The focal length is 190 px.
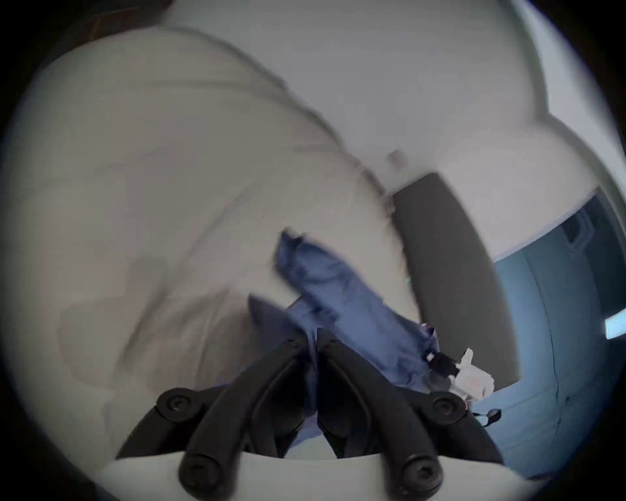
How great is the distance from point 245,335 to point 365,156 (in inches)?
52.78

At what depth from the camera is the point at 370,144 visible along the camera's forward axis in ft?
3.65

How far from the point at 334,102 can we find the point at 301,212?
95.3 centimetres

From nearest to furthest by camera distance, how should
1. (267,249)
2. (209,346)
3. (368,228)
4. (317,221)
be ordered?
(209,346)
(267,249)
(317,221)
(368,228)

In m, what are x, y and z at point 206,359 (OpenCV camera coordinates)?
(-0.118, 0.120, 0.160)

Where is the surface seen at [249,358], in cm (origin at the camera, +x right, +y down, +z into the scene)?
(-8.1, 13.5, 20.0)

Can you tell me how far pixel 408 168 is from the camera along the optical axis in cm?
122.8

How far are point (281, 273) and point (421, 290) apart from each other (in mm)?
930

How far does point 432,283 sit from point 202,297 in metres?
1.07

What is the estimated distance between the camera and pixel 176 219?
19.1 centimetres

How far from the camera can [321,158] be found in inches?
27.27

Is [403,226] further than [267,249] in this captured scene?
Yes

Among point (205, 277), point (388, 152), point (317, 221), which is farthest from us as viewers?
point (388, 152)

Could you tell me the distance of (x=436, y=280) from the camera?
0.88m

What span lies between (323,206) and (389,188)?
44.42 inches

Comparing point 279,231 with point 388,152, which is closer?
point 279,231

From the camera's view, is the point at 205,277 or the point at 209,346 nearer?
the point at 209,346

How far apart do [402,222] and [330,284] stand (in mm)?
1111

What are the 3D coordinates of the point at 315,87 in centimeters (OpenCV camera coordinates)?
(1.2, -96.2, 81.2)

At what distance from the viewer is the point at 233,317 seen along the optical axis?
20.9cm

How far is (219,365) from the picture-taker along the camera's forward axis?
168 millimetres

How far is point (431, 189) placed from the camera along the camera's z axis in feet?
3.77

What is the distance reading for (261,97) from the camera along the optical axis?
0.51 m
